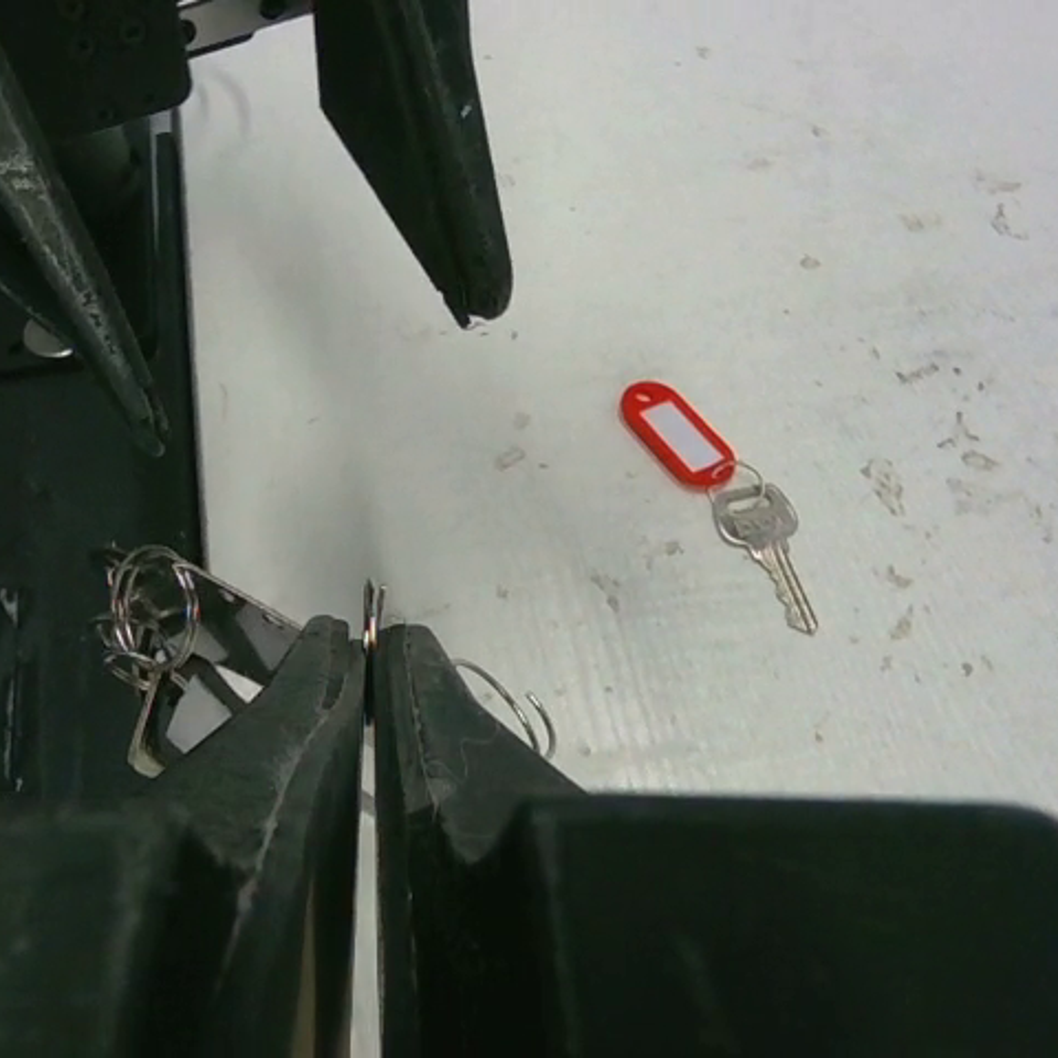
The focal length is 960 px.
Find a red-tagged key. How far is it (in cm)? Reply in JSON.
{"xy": [671, 428], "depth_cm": 32.9}
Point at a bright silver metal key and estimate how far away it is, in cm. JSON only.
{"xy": [754, 516], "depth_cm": 31.1}
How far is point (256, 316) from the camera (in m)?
0.382
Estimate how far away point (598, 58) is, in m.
0.441
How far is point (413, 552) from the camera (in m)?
0.319
